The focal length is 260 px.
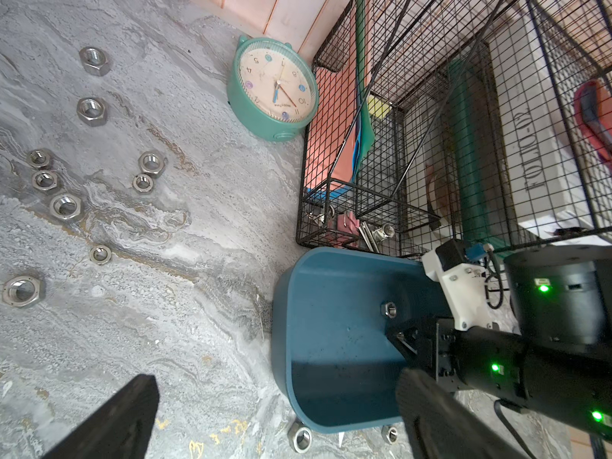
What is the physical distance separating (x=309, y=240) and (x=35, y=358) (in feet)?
0.916

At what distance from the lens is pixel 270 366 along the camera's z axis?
28.0 cm

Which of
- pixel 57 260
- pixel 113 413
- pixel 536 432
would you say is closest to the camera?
pixel 113 413

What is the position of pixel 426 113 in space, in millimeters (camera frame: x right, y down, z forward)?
(195, -178, 451)

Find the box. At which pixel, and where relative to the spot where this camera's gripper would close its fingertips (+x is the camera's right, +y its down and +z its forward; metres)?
[334,337], offset (0.044, 0.075, 0.232)

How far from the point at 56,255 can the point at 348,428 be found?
0.999 ft

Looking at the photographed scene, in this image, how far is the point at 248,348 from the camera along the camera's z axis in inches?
10.73

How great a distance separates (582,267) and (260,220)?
0.879 feet

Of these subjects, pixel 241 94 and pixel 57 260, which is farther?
pixel 241 94

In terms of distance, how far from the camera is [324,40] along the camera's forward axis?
15.75 inches

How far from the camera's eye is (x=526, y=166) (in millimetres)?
303

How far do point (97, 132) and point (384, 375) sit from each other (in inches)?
17.08

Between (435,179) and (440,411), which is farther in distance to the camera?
(435,179)

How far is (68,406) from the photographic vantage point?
0.616 feet

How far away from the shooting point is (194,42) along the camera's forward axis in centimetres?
33.0

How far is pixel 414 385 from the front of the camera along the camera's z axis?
0.296ft

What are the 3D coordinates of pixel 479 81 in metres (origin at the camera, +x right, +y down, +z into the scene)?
(0.235, -0.189, 0.385)

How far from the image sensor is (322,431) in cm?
22.7
